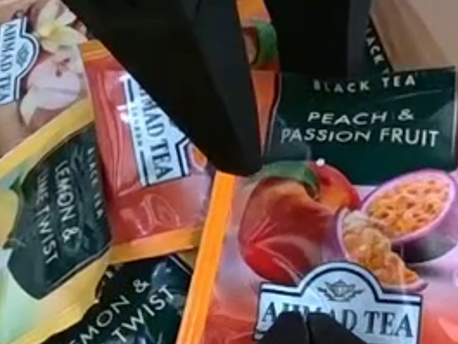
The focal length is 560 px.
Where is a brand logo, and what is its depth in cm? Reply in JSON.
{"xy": [339, 291], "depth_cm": 11.0}
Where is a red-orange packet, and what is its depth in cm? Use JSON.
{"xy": [362, 235], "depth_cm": 11.2}
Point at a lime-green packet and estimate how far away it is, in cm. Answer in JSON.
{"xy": [0, 277], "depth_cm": 13.3}
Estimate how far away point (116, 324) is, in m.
0.125
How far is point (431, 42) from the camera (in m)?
0.129
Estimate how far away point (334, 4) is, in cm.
12.3
